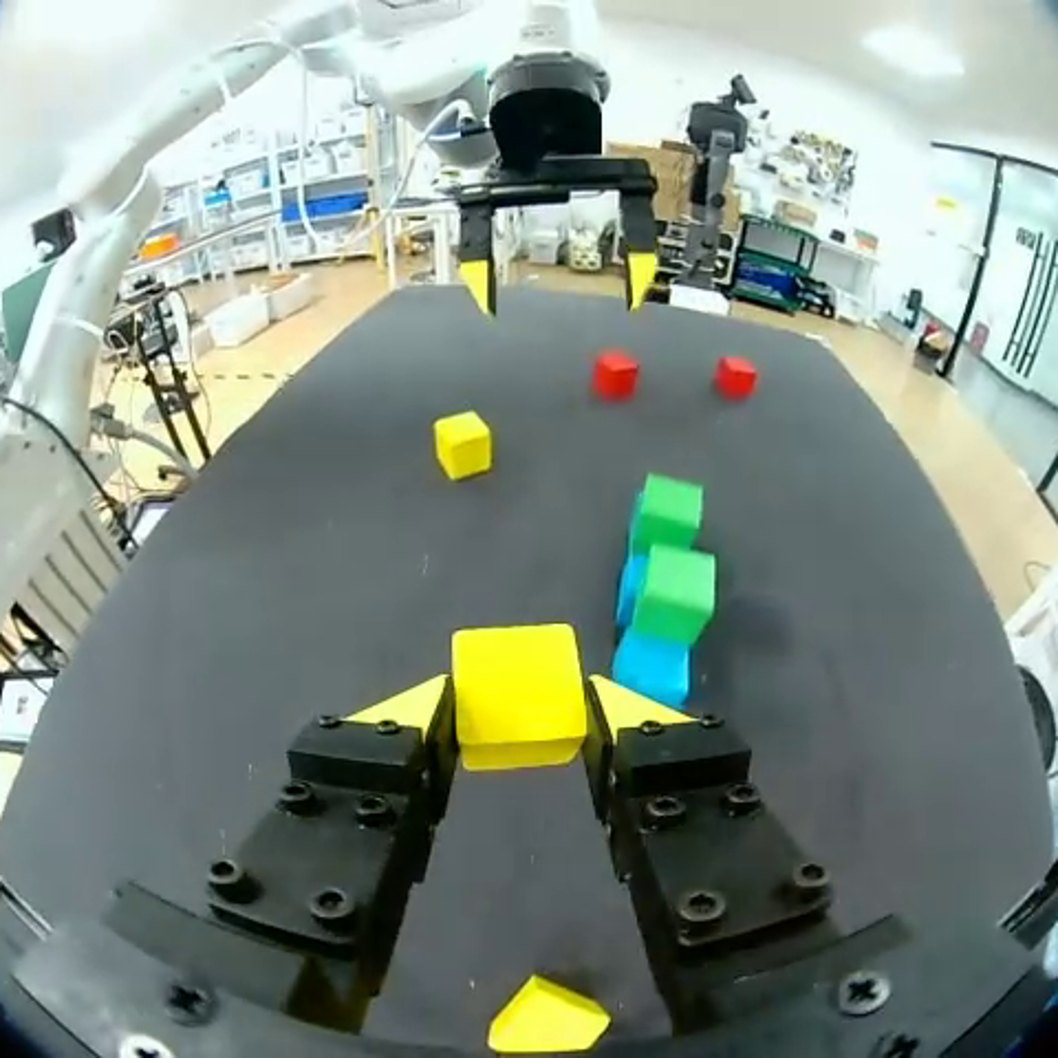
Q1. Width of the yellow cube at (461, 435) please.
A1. 3.7 centimeters

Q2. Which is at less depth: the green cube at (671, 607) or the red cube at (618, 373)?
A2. The green cube

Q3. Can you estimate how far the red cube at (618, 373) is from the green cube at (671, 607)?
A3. 26.4 centimeters

